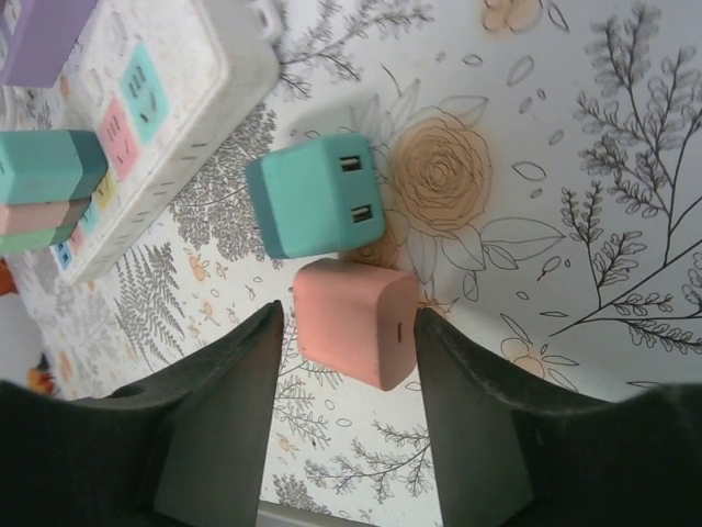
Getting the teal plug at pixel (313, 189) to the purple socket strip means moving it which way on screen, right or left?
left

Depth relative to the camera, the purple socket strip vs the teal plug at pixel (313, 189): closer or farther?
farther

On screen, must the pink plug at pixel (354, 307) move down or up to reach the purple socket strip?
up

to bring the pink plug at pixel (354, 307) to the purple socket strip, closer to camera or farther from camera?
farther

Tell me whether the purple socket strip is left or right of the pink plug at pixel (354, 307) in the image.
left

